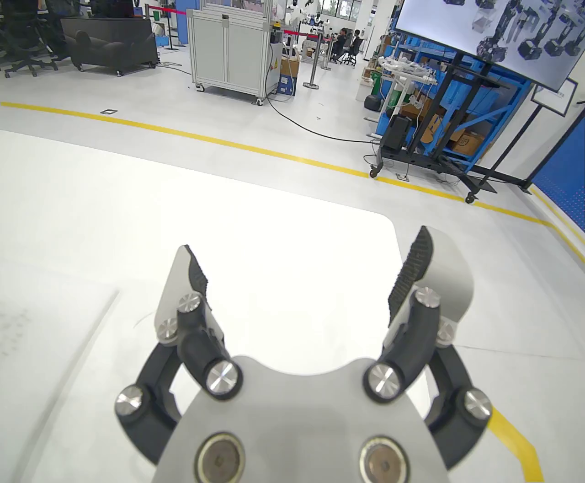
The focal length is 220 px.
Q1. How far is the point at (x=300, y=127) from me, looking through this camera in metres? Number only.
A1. 2.50

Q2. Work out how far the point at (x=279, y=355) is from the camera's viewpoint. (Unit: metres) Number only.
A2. 0.25

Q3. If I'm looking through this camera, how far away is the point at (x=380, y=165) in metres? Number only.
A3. 1.92

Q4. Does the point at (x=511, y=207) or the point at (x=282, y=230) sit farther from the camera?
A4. point at (x=511, y=207)

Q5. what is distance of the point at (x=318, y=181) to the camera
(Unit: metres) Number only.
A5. 1.78

